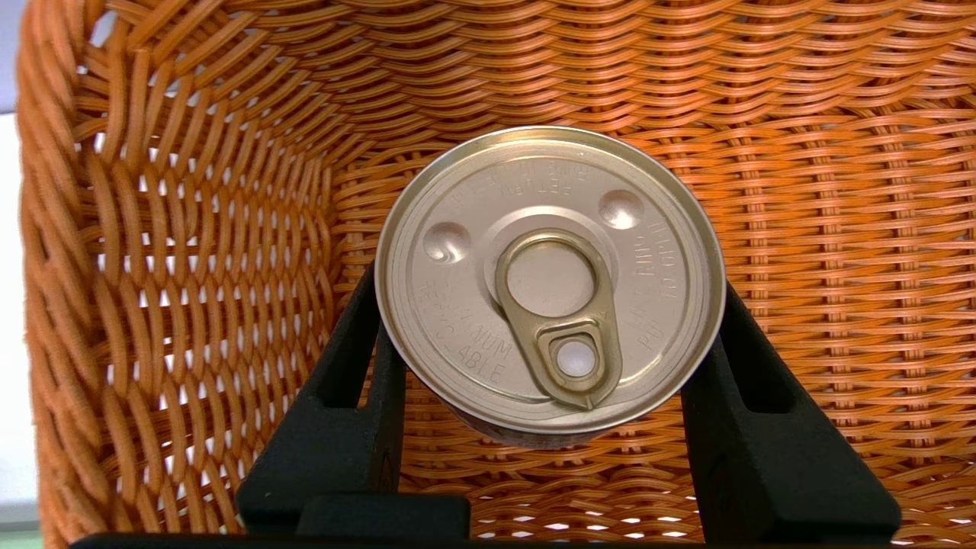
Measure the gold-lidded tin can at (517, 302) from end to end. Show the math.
Real span ≈ 6.6 cm
Edges: (415, 373), (685, 188)
Span in the image = √((685 − 415)² + (373 − 188)²) = 327 px
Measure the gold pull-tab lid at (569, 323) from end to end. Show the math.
Real span ≈ 3.4 cm
Edges: (531, 232), (601, 401)
Span in the image = √((601 − 531)² + (401 − 232)²) = 183 px
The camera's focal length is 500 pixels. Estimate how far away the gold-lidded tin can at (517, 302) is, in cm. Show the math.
Distance from the camera = focal length × real span / span in the image = 500 × 6.6 / 327 = 10.1 cm
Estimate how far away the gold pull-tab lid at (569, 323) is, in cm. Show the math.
Distance from the camera = focal length × real span / span in the image = 500 × 3.4 / 183 = 9.3 cm
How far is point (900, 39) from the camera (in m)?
0.141
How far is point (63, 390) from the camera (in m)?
0.104
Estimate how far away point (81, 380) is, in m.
0.107
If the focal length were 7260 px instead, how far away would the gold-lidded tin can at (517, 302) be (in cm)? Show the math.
Distance from the camera = focal length × real span / span in the image = 7260 × 6.6 / 327 = 146.5 cm
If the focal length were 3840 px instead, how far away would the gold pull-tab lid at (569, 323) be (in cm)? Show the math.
Distance from the camera = focal length × real span / span in the image = 3840 × 3.4 / 183 = 71.3 cm
